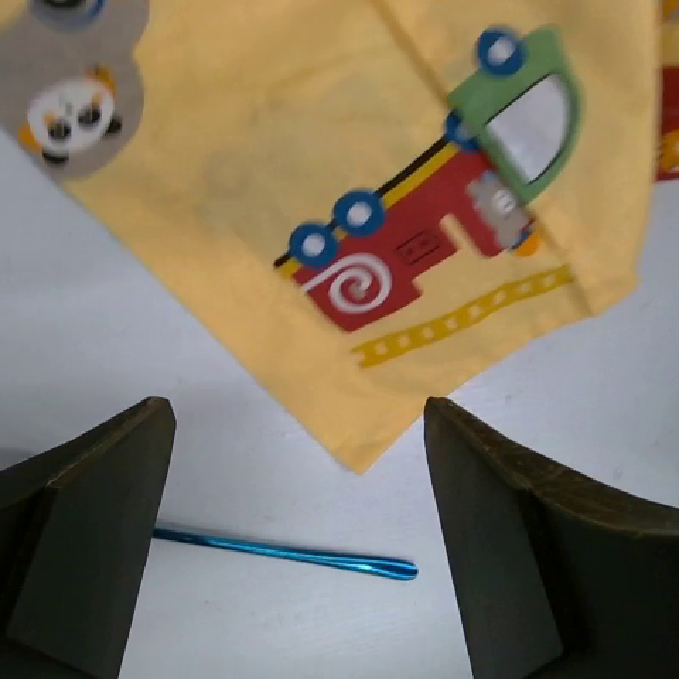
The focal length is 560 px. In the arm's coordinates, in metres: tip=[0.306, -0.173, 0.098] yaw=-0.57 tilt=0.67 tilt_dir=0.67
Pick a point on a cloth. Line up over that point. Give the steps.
Cloth: pixel (384, 191)
Going straight down, the gripper lands at: (252, 335)
Error right in the image: about 0.053 m
Error up in the image: about 0.056 m
Image right, in the arm's axes = (cos(yaw), sin(yaw)) = (cos(-0.57), sin(-0.57)) = (0.842, -0.540)
Image up, in the arm's axes = (-sin(yaw), cos(yaw)) = (0.540, 0.842)
Move = error right * image right + error up * image up = 0.053 * (0.842, -0.540) + 0.056 * (0.540, 0.842) = (0.075, 0.019) m
Target = tip + move = (0.306, -0.173) + (0.075, 0.019) = (0.381, -0.154) m
Distance to move = sqrt(0.075^2 + 0.019^2) = 0.077 m
Lined up already (within 0.02 m)? 0.077 >= 0.02, so no
